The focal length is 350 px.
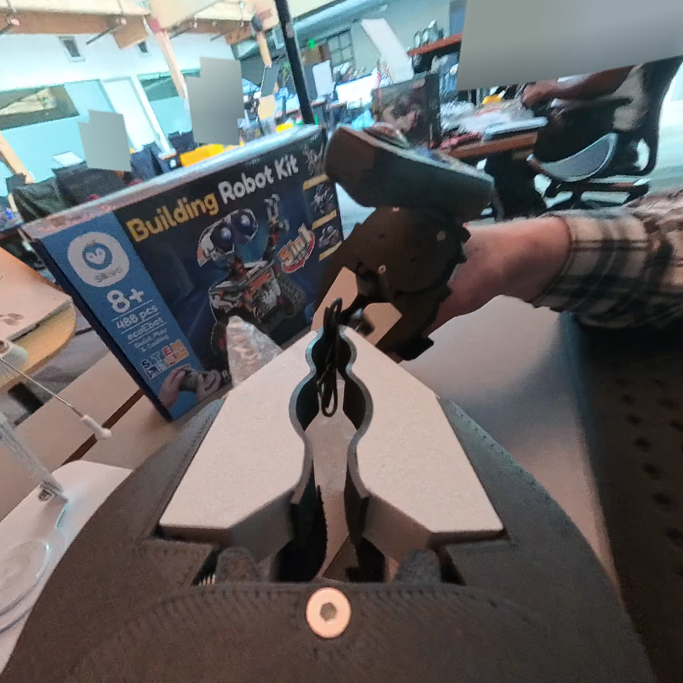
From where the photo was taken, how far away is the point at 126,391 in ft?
1.595

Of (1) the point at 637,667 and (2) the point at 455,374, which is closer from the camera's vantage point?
(1) the point at 637,667

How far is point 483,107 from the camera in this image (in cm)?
214.6

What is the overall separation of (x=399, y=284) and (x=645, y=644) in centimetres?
22.7

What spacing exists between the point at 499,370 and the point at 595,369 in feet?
0.254

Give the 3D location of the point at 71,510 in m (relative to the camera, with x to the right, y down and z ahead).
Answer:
(-0.264, 0.166, 0.324)

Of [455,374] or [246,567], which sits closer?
[246,567]

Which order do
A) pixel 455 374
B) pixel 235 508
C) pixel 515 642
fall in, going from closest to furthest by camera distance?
pixel 515 642 → pixel 235 508 → pixel 455 374

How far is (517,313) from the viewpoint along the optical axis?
429 mm

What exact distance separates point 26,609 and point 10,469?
0.742 feet

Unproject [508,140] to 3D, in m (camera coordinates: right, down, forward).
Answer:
(0.627, -0.751, 1.416)

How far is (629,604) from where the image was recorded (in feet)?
0.598

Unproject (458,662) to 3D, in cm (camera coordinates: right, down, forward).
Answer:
(1.5, 4.1, 4.2)

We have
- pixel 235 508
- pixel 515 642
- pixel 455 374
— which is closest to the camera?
pixel 515 642

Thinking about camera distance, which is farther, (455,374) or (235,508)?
(455,374)

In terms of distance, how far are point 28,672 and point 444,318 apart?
261 millimetres

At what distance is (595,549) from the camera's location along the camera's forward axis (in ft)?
0.697

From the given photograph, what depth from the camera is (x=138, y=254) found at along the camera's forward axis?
0.326 m

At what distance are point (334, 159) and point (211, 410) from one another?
5.53 inches

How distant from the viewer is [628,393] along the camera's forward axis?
27.6 centimetres

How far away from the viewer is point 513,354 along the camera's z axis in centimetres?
37.0

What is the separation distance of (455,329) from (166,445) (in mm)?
395

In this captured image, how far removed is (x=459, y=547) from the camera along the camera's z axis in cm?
5.9
